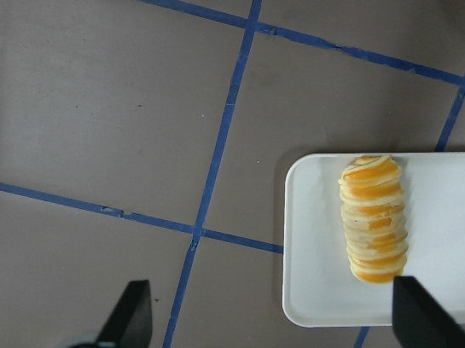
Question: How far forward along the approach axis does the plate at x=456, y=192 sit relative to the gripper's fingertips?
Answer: 11.3 in.

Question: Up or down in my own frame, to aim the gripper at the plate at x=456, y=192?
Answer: Down.

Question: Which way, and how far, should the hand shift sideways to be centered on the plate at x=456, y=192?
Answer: Right 9.1 in.

